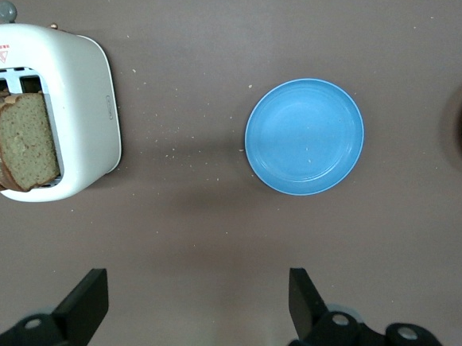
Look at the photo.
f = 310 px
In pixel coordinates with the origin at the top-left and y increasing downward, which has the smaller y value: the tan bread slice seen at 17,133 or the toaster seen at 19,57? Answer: The toaster.
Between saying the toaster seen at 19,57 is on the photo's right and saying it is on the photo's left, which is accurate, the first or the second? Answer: The second.
